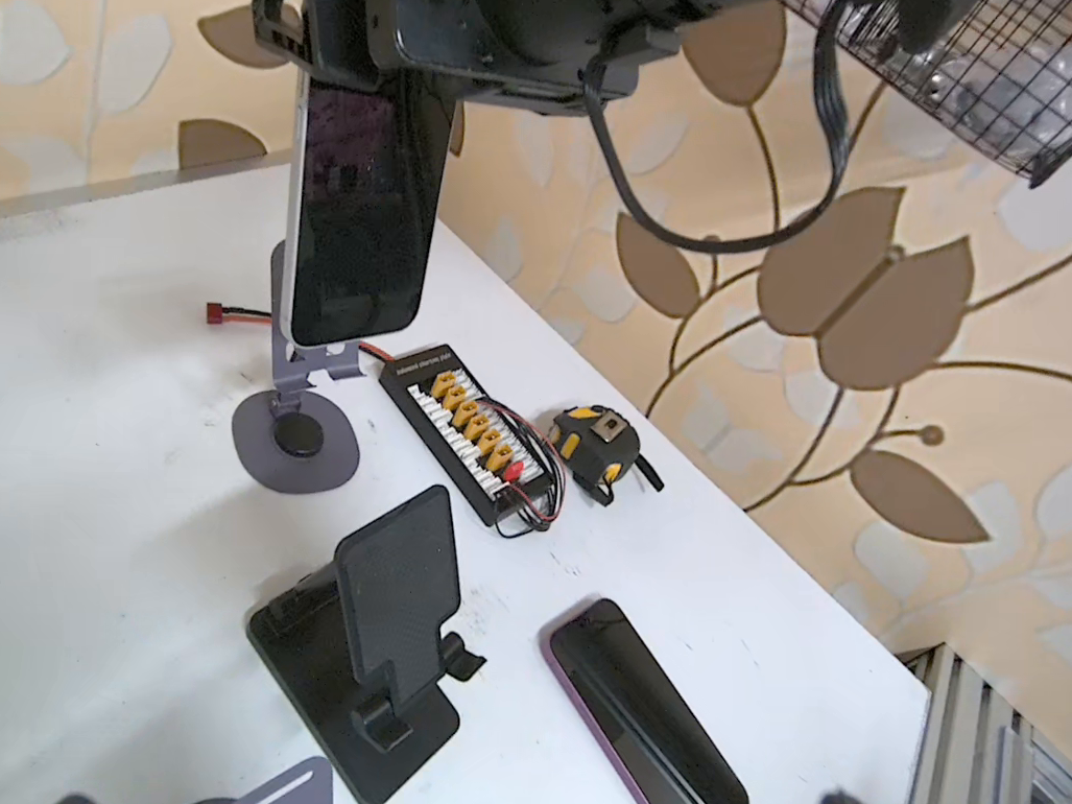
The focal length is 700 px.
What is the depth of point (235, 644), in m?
0.373
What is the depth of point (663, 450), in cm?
62.1
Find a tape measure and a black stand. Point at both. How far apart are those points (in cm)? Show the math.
Tape measure: pixel (593, 434), depth ≈ 54.3 cm
Black stand: pixel (356, 635), depth ≈ 30.2 cm
Gap in the image plane ≈ 16.8 cm
Depth gap = 54.3 − 30.2 = 24.1 cm
Distance = √(gap in the image plane² + depth gap²) = √(16.8² + 24.1²) = 29.4 cm
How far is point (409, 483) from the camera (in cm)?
48.6
